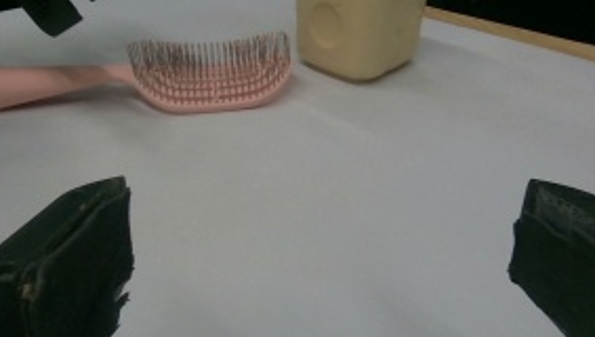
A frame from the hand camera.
Give me the depth of pixel [207, 329]. I need it in centimeters.
Answer:
18.2 cm
How far off is pixel [499, 310] from whoever took this picture in centimeters?
Answer:
19.2 cm
How much further from the lens than pixel [377, 245] is pixel [99, 78] in centimeters?
Answer:
11.3 cm
Report the depth value at pixel [297, 300]. I need it in centimeters.
Answer:
19.5 cm
Calculate the distance from pixel [377, 245] to pixel [499, 310]. I need it in centimeters.
Answer:
5.8 cm
What's the z-distance of pixel [276, 106] from the camera in centimeters?
Answer:
33.2 cm
So how far is pixel [99, 78] from pixel [301, 232] in centimeters?
Answer:
20.8 cm
depth of pixel [301, 232]
I need it in centimeters.
Answer:
22.7 cm
